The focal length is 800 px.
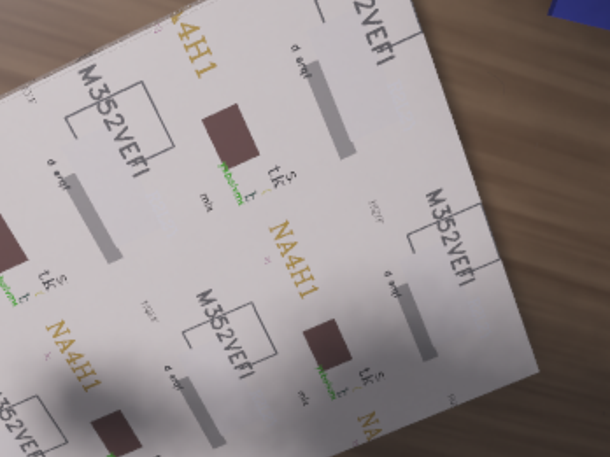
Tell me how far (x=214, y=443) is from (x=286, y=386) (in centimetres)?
3.2

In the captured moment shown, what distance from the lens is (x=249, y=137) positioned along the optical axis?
0.230 m

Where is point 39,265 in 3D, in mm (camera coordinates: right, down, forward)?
(-80, 11, 234)

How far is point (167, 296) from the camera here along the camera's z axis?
245 mm

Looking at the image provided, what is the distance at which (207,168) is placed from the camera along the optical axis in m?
0.232

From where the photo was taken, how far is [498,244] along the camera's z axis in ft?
0.884

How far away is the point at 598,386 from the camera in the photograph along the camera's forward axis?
297 mm

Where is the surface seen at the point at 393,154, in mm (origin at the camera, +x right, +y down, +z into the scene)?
(26, -22, 239)

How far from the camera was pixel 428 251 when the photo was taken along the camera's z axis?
253 mm

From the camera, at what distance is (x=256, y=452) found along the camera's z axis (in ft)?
0.888

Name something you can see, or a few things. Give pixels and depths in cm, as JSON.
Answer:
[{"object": "book", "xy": [139, 272], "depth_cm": 24.0}]

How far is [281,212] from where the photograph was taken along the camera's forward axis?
24.0cm
